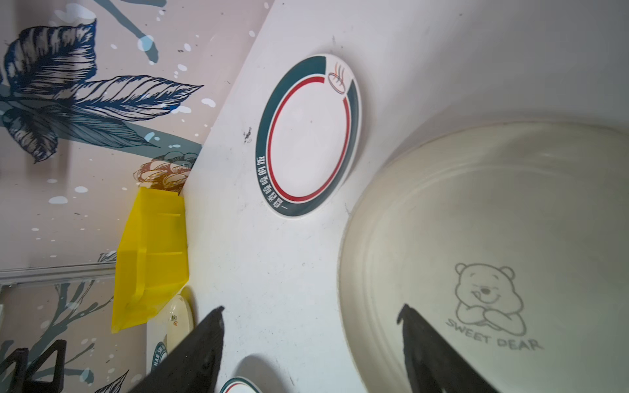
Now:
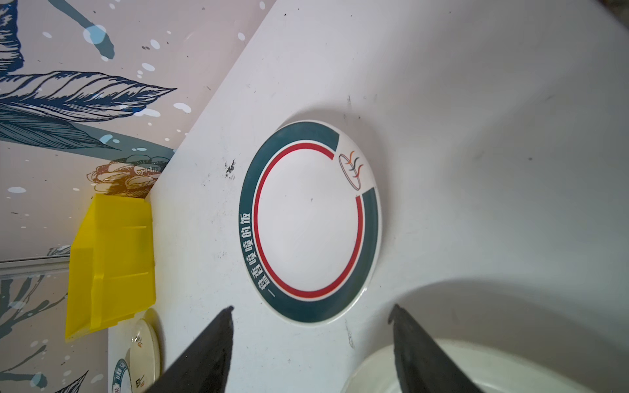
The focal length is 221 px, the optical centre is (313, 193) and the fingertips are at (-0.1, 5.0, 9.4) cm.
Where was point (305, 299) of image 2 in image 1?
[310, 198]
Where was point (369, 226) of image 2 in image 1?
[353, 114]
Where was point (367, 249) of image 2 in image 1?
[353, 129]
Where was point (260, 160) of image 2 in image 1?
[270, 109]
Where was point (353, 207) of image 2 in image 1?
[342, 108]
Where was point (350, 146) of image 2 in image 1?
[334, 61]
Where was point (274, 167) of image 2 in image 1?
[281, 112]
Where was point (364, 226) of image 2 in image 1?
[350, 117]
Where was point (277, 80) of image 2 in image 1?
[280, 51]
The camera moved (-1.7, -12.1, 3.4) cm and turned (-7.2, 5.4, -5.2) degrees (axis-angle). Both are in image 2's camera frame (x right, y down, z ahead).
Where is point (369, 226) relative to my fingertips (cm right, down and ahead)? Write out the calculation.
In image 1: (353, 114)
Lens distortion: small
With the camera's turn undone = (353, 114) rotated by (7.2, -5.4, 5.2) degrees = (342, 86)
Shift in y = 86 - 226 = -140 px
Pixels from centre = 86 - 193 = -107 px
Depth = (focal length * move down - pixels from centre * move ahead) / shift = (221 * (-12.1) - (-107) * 3.4) / (-140) = (-2674.1 - (-363.8)) / (-140) = -2310.3 / (-140) = 16.5 cm
Right of the camera ≈ 4.1 cm
Down from the camera ≈ 2.3 cm
From the fingertips = (right, down, depth) - fingertips = (4.1, 2.3, 16.5) - (-0.1, 5.0, 9.4) = (4.2, -2.7, 7.1) cm
If I closed now, would that point be between the fingertips? no
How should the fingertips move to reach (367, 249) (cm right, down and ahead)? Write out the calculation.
In image 1: (353, 129)
Lens distortion: small
With the camera's turn undone = (353, 129) rotated by (7.2, -5.4, 5.2) degrees = (340, 102)
Shift in y = 102 - 249 = -147 px
Pixels from centre = 102 - 193 = -91 px
Depth = (focal length * move down - pixels from centre * move ahead) / shift = (221 * (-12.1) - (-91) * 3.4) / (-147) = (-2674.1 - (-309.4)) / (-147) = -2364.7 / (-147) = 16.1 cm
Right of the camera ≈ 3.9 cm
Down from the camera ≈ 3.8 cm
From the fingertips = (right, down, depth) - fingertips = (3.9, 3.8, 16.1) - (-0.1, 5.0, 9.4) = (4.0, -1.2, 6.7) cm
If I closed now, would that point be between the fingertips? no
